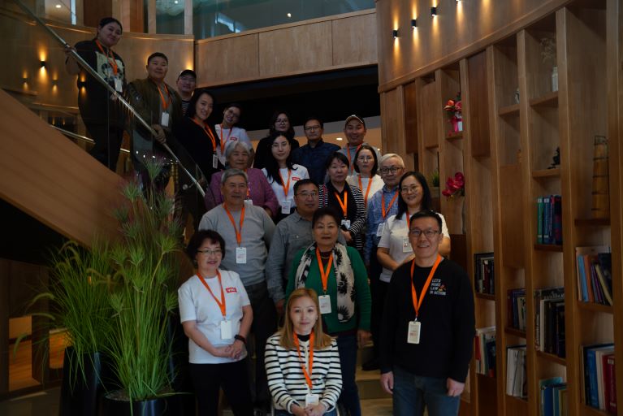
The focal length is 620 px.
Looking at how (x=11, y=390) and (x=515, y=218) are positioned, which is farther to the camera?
(x=11, y=390)

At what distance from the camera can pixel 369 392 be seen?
4879 mm

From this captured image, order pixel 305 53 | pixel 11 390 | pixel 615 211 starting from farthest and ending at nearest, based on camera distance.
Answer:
pixel 305 53 → pixel 11 390 → pixel 615 211

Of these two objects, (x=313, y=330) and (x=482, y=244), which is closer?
(x=313, y=330)

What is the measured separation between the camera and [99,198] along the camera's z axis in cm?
446

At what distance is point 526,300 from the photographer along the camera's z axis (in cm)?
418

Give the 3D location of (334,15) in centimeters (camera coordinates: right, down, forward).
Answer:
(33, -275, 887)

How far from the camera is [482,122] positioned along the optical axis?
4797 millimetres

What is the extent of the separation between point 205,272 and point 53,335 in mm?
1127

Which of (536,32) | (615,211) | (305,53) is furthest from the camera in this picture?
(305,53)

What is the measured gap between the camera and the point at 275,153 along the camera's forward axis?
543 cm

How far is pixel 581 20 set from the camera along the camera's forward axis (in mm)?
3787

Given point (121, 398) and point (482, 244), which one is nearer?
point (121, 398)

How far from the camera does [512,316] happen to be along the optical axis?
4.40 meters

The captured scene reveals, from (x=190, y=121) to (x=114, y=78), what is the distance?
99cm

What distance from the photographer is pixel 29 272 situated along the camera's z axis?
6.93 meters

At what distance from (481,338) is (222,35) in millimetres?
6855

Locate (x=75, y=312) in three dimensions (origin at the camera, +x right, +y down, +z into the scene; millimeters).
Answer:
(-1442, 639, 3799)

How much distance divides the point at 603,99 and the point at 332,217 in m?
1.82

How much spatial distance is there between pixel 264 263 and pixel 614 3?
2.64 meters

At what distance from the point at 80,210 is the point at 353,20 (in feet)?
18.1

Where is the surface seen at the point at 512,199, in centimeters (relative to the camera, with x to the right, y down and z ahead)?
(142, -6, 441)

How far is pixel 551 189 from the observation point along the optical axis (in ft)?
14.0
